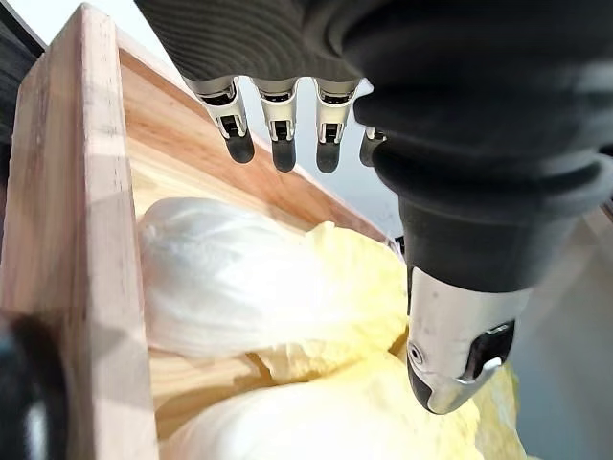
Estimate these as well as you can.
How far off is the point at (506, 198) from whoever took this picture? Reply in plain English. 53 millimetres.
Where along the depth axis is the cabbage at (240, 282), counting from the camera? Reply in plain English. Close to 154 millimetres.
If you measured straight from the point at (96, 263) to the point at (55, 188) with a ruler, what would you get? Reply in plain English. That's roughly 40 millimetres.
